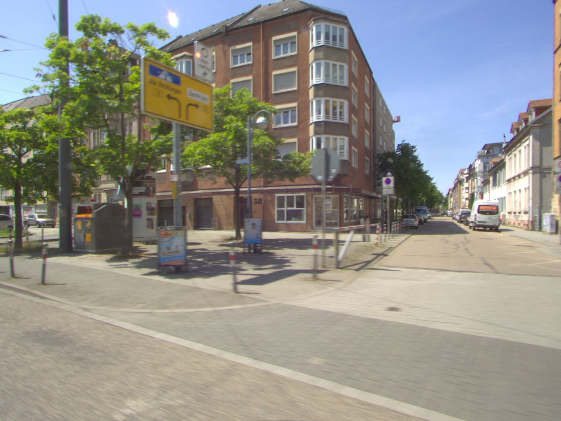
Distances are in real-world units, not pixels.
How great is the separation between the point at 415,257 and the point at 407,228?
64.6ft

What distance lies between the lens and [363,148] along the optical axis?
34630 mm

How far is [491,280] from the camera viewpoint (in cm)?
779

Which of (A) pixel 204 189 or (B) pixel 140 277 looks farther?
(A) pixel 204 189

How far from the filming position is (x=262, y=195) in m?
28.5

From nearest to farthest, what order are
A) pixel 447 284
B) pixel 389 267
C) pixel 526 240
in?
pixel 447 284
pixel 389 267
pixel 526 240

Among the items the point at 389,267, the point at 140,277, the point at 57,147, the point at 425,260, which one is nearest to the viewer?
the point at 140,277

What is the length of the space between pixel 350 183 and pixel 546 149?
1562cm

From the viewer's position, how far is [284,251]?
13134 millimetres

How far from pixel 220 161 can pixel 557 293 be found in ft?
38.5

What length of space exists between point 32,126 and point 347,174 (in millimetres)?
19641

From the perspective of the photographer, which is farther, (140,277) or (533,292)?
(140,277)

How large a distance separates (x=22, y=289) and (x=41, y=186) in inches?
308

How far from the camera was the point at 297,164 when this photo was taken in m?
19.0

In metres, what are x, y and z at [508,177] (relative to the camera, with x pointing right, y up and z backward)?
(25.07, 3.47, -37.76)

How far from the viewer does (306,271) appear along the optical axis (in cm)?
876

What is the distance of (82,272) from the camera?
8706mm

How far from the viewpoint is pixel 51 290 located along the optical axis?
22.8ft

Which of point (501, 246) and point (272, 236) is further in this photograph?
point (272, 236)

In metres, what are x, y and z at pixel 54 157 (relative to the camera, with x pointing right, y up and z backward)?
(-10.21, 2.29, -15.70)

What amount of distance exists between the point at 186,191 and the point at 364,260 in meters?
24.1

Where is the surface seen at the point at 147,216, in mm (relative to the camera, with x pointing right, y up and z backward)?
(-6127, -280, -15868)

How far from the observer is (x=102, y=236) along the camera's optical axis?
40.6 ft
